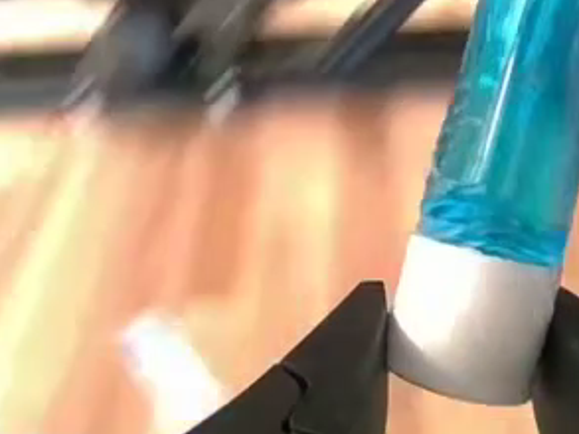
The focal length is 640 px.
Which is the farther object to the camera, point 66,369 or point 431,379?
point 66,369

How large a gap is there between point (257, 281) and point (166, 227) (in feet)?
0.256

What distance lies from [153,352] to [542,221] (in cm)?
29.9

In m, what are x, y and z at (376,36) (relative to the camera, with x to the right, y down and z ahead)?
(0.066, -0.136, 0.478)

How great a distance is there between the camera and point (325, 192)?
428 mm

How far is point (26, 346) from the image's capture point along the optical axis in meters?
0.372

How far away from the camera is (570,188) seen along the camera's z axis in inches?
3.42

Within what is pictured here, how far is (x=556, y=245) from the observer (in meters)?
0.087

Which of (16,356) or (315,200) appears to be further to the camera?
(315,200)

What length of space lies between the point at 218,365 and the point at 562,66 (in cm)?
28.7

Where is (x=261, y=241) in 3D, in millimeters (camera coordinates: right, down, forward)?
(-15, 15, 403)

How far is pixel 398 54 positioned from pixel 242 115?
5.19 inches

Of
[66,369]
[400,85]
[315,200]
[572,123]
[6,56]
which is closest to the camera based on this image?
[572,123]

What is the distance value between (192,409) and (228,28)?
12.63 inches

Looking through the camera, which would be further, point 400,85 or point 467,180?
point 400,85

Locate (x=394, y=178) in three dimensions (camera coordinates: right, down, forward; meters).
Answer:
(0.072, -0.026, 0.429)

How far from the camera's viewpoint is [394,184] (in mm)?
424

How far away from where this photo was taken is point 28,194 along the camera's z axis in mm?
466

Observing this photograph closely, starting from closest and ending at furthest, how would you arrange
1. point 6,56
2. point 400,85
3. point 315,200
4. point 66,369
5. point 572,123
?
point 572,123
point 66,369
point 315,200
point 400,85
point 6,56

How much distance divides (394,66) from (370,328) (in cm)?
43.6

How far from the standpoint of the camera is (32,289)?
1.318ft

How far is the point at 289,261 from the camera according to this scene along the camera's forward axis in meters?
0.390

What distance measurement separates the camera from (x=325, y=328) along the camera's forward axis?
87 millimetres
